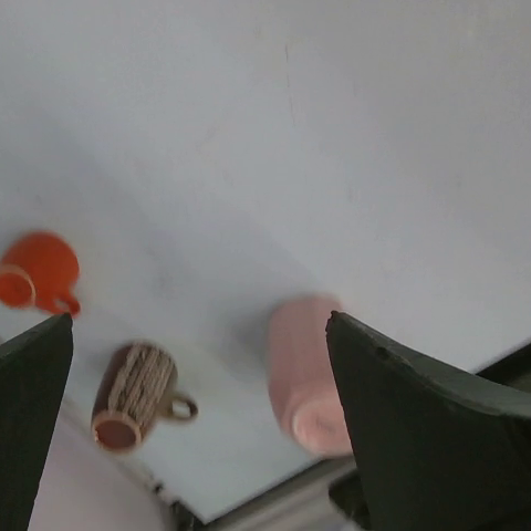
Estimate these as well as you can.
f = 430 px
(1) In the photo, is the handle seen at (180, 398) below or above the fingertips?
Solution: below
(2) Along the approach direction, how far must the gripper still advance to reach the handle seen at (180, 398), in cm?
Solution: ~8.4 cm
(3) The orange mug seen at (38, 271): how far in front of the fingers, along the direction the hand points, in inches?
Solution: ~5.4 in
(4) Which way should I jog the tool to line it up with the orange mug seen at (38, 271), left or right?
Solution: left
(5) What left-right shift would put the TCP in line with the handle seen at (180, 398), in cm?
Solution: left: 2.1 cm
